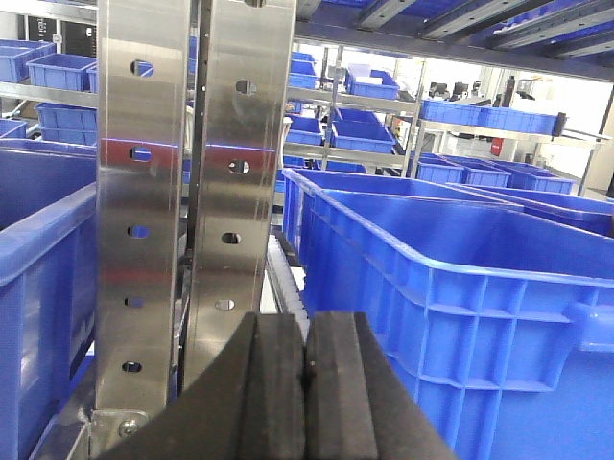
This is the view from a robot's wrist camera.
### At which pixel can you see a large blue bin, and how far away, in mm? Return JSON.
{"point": [460, 287], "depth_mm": 286}

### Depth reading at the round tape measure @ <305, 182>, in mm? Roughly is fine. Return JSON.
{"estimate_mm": null}

